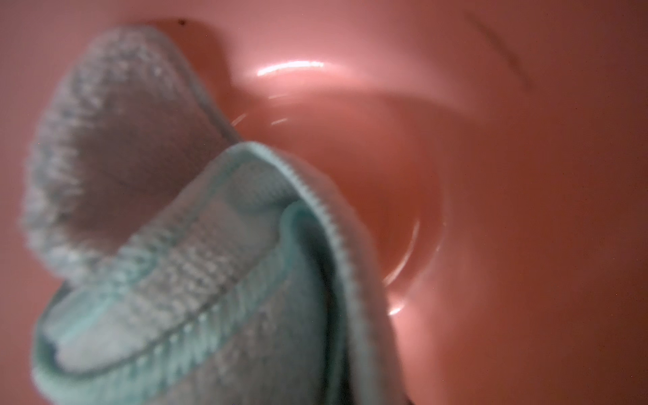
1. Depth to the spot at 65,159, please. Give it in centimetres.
5.3cm
